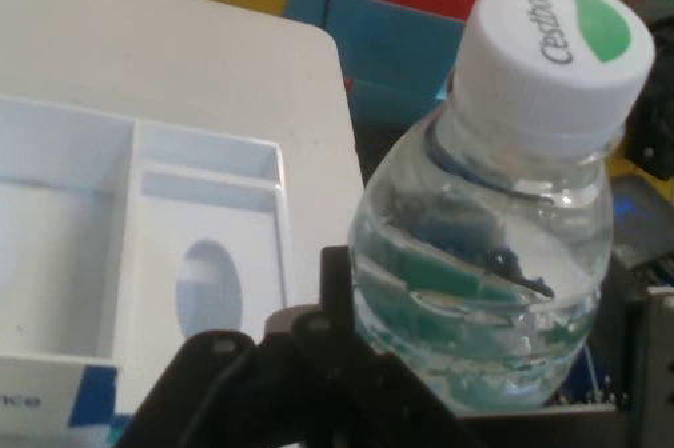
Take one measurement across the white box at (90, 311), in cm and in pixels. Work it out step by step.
Actual size ≈ 20.5 cm
Edges: (90, 112), (90, 424)
Apparent size = 424 - 112 = 312 px
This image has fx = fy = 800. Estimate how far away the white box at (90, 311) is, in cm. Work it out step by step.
Distance from the camera = focal length × actual size / apparent size = 800 × 20.5 / 312 = 52.6 cm
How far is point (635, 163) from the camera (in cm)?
146.1
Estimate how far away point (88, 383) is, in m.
0.428
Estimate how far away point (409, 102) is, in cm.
134.4
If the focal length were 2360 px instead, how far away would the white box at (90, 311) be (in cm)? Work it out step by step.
Distance from the camera = focal length × actual size / apparent size = 2360 × 20.5 / 312 = 155.1 cm
